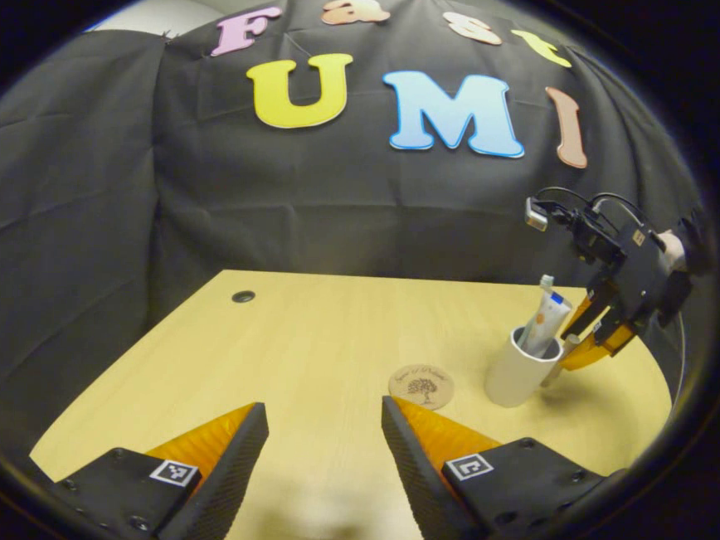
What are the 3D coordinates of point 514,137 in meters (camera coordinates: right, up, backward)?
(0.511, 0.477, -0.635)

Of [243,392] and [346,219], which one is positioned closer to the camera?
[243,392]

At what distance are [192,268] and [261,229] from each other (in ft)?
1.10

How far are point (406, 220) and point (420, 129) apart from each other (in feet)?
1.07

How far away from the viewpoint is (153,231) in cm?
77.3

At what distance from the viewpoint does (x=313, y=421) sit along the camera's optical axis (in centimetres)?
28.9

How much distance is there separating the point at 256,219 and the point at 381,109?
563 millimetres

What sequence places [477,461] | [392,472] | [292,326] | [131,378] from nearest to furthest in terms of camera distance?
[477,461] < [392,472] < [131,378] < [292,326]

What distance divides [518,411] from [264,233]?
824 mm

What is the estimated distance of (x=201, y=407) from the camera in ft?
0.92

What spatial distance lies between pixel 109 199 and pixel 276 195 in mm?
590

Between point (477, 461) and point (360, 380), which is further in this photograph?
point (360, 380)

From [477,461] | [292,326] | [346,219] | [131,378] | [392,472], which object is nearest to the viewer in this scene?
[477,461]

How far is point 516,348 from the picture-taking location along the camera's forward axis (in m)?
0.30

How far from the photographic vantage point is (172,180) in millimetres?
743

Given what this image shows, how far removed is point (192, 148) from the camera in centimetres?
71.1

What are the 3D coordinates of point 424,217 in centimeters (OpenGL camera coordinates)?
(19.3, 17.5, -75.6)

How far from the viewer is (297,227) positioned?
2.561 ft

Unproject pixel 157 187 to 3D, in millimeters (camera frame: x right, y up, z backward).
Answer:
(-754, 382, -748)

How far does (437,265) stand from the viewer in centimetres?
79.2

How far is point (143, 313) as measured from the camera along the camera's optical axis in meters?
0.73

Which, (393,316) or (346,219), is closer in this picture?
(393,316)

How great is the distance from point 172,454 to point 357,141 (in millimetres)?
836
